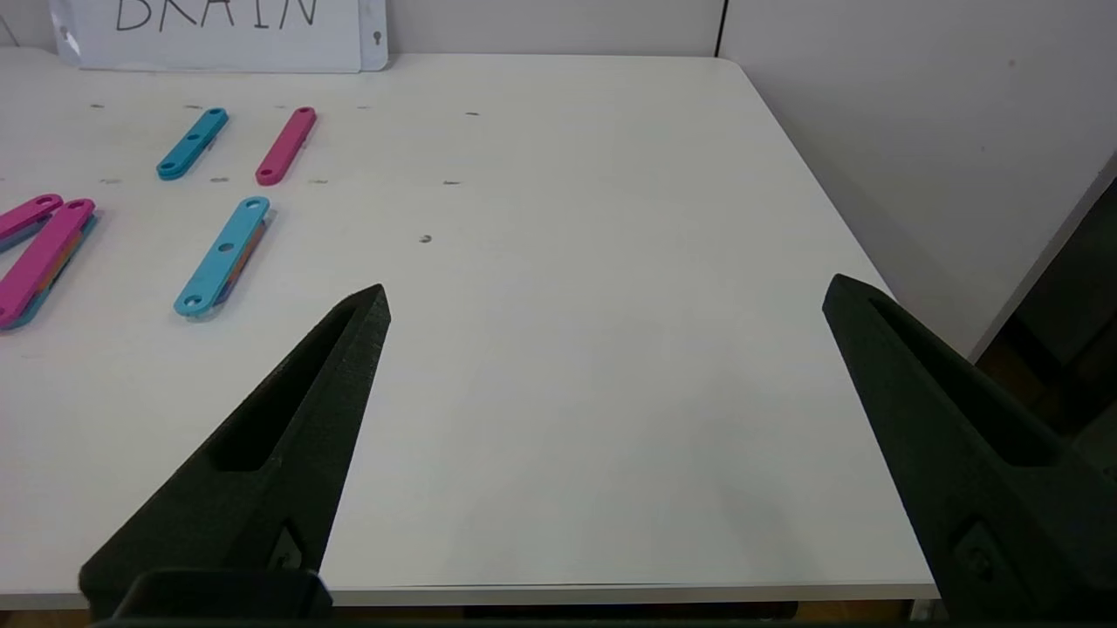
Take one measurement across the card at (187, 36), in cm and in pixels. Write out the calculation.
Physical size ≈ 30.0 cm
Opposite edges: (71, 36), (360, 36)
Size in the image = 360 - 71 = 289 px
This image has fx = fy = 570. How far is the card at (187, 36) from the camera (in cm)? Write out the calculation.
Distance from the camera = focal length · physical size / size in the image = 570 · 30.0 / 289 = 59.2 cm
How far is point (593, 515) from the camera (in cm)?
24.3
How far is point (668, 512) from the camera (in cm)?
24.5
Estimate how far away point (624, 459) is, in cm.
26.3
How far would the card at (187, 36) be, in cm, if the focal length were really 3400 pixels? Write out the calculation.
Distance from the camera = focal length · physical size / size in the image = 3400 · 30.0 / 289 = 352.9 cm
